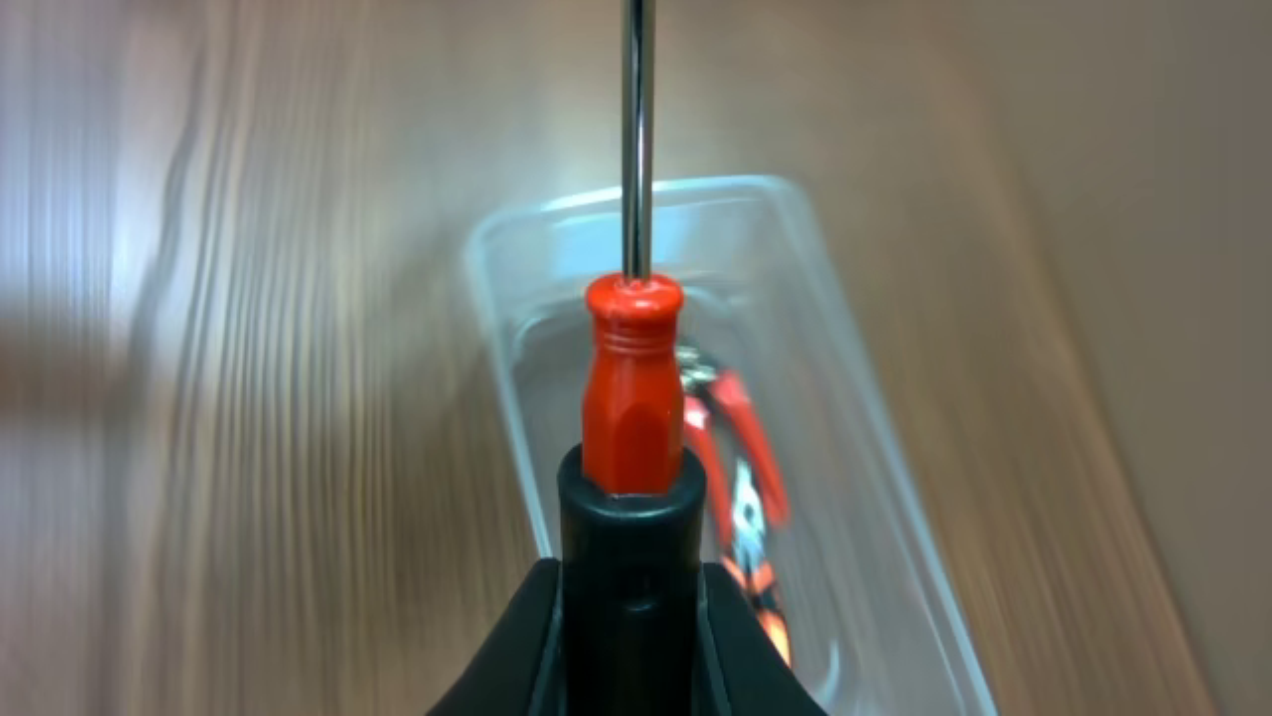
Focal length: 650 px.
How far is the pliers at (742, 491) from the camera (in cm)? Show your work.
Actual size ~ 18.3 cm
Edge pixels: (702, 353), (790, 650)
Size in the image = sqrt((790 - 702)**2 + (650 - 353)**2) = 310 px
Depth = focal length * actual size / size in the image = 650 * 18.3 / 310 = 38.4 cm
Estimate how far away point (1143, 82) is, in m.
0.59
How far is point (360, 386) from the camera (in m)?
0.37
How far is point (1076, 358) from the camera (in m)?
0.48
